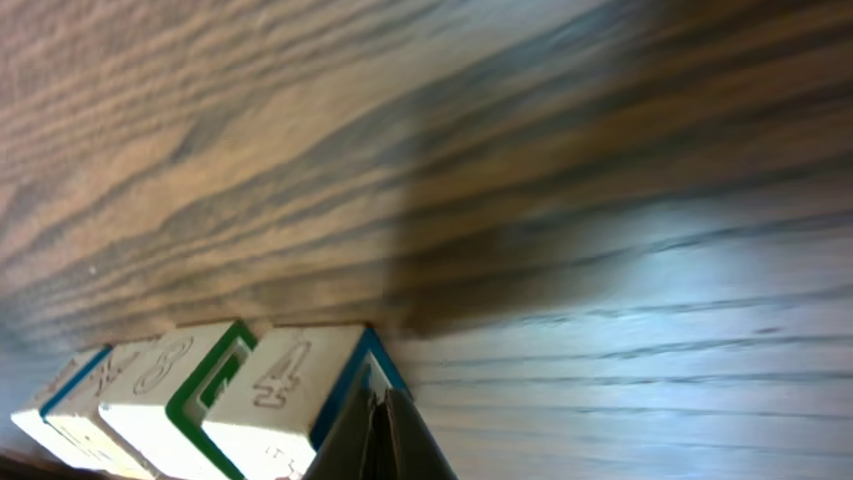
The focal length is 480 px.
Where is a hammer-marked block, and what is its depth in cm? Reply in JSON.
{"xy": [158, 399], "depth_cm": 11.0}
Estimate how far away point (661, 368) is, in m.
0.084
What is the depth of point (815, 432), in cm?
8.0
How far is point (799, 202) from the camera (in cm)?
6.0
